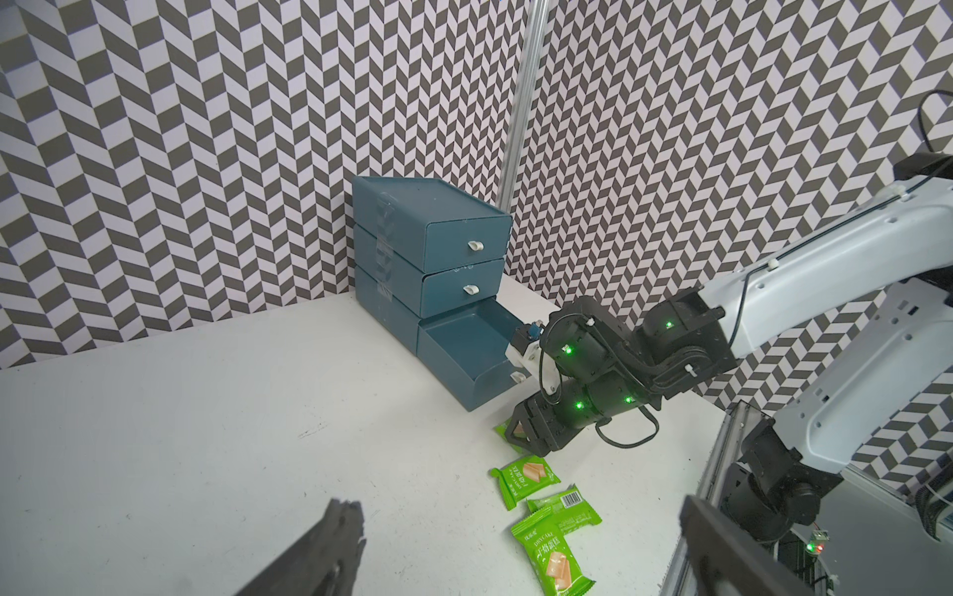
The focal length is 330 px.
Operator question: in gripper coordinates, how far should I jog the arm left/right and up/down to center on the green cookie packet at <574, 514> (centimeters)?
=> right by 8.5 cm, then down by 29.4 cm
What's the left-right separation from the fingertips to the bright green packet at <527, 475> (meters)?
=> right by 0.032 m
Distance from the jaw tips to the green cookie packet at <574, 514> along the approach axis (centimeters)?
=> roughly 19.9 cm
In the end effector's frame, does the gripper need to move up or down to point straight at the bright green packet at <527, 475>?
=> down
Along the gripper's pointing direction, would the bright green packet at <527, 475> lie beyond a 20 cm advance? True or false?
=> true
